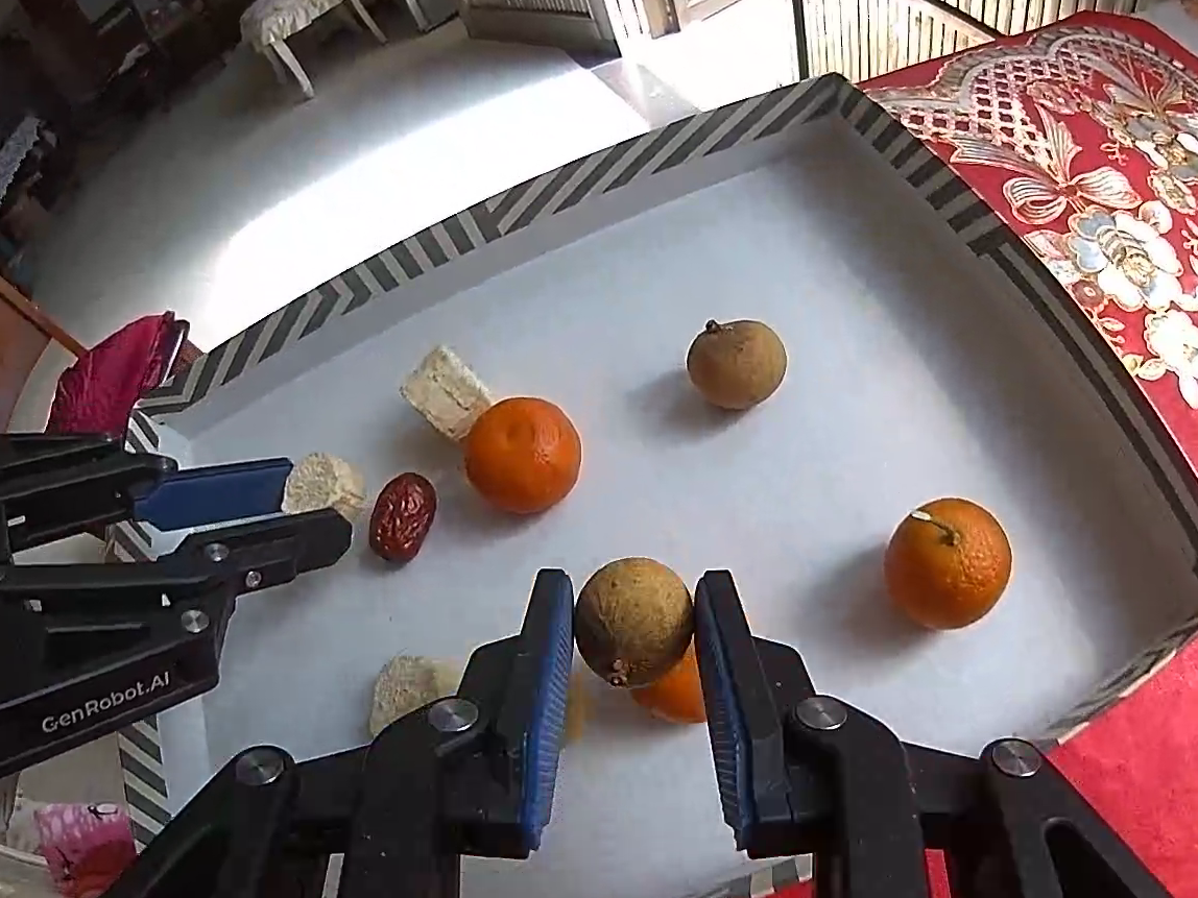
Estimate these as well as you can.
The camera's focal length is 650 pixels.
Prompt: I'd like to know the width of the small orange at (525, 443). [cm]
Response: 3 cm

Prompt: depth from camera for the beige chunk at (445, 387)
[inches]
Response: 8 in

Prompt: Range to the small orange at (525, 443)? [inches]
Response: 7 in

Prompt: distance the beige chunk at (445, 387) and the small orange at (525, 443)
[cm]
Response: 4 cm

